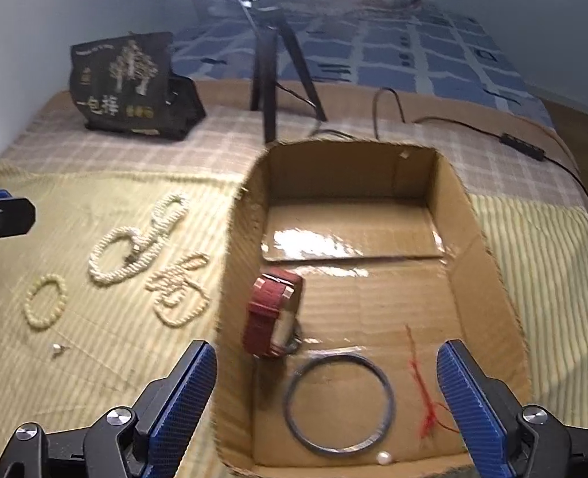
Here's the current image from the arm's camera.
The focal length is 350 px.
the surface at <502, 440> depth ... 60 mm
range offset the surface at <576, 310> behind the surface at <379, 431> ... 44 mm
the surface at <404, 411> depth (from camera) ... 202 mm
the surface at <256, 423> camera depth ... 205 mm
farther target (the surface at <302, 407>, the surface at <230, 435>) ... The surface at <302, 407>
